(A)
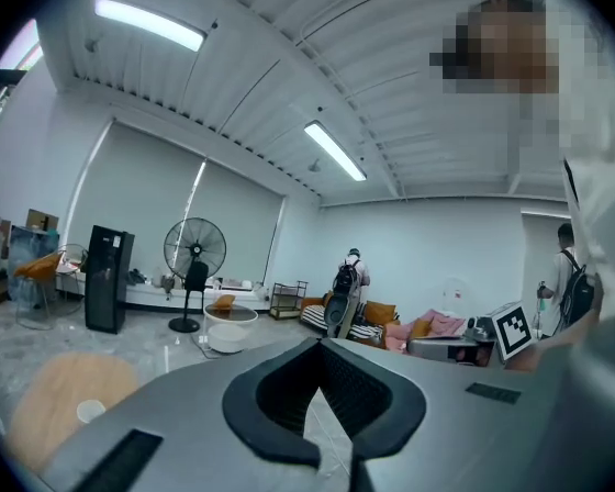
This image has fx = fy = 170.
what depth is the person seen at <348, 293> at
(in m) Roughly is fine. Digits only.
2.5
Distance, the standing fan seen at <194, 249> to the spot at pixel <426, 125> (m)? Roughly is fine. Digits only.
3.6
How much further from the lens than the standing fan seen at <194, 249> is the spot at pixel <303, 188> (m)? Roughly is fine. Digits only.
2.4
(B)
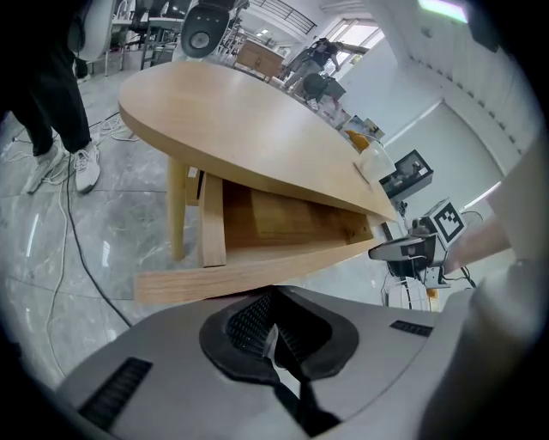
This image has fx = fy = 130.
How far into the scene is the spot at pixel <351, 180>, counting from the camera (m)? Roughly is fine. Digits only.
0.2
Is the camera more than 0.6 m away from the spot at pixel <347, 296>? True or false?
true
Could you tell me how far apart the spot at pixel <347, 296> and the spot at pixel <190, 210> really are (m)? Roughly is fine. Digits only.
1.1
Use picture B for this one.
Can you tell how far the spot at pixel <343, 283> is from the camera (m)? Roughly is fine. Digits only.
0.9
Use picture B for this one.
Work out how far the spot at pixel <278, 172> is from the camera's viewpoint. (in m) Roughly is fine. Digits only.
0.1
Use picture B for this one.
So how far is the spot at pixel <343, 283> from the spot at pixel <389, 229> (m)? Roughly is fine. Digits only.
2.1
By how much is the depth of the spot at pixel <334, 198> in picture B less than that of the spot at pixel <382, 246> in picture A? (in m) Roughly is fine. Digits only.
3.4
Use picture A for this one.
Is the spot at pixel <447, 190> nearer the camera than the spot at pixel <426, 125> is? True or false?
false
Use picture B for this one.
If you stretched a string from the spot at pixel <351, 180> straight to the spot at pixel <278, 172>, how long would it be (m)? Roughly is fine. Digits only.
0.2
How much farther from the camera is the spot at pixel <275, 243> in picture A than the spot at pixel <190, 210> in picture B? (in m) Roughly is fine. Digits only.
3.6
